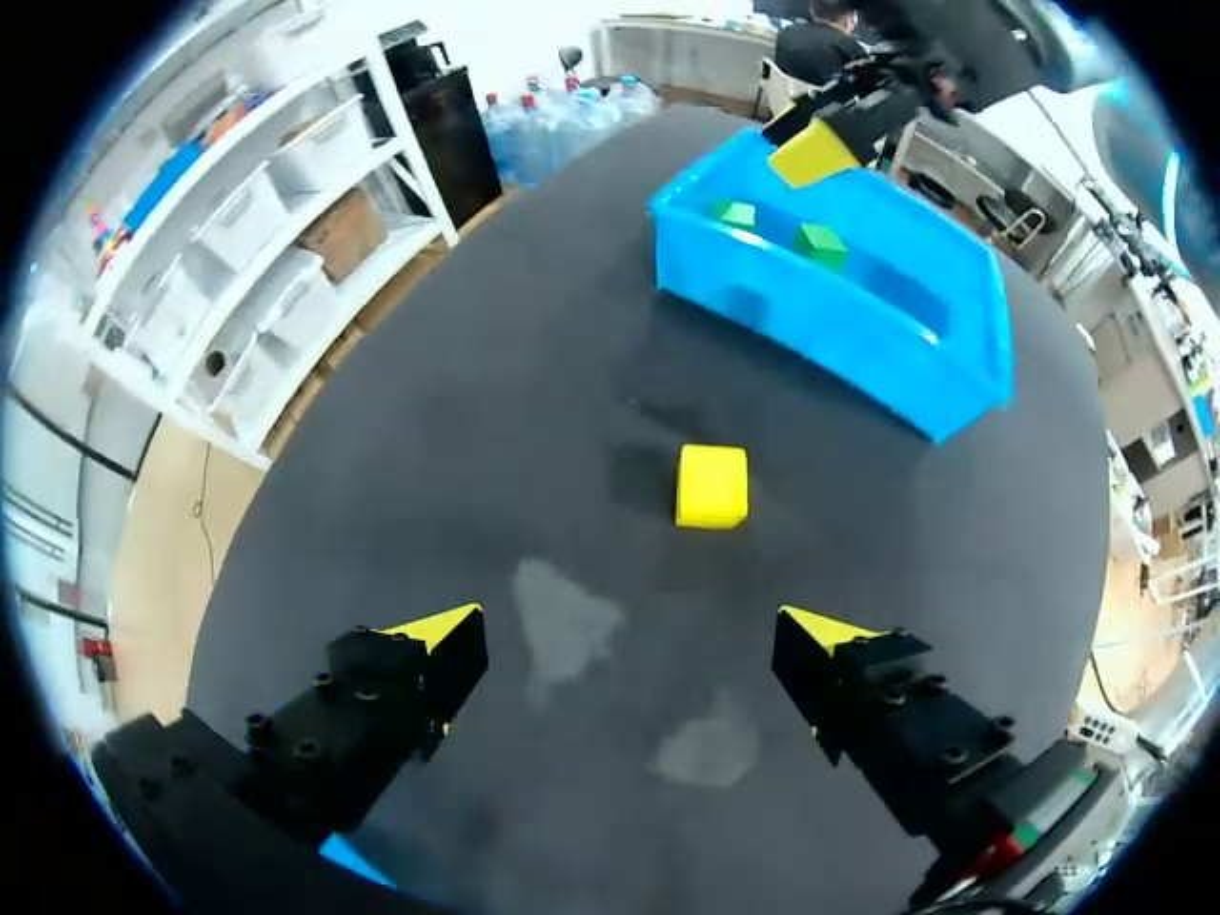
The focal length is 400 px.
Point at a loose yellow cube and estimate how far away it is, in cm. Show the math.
Pixel: (710, 487)
Opposite edges: (677, 487), (748, 487)
Apparent size = 748 - 677 = 71 px
Physical size: about 3.2 cm
Distance from the camera = focal length * physical size / apparent size = 400 * 3.2 / 71 = 18.0 cm
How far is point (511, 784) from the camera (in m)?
0.155
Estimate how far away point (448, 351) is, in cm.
24.6
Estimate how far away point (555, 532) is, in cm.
20.2
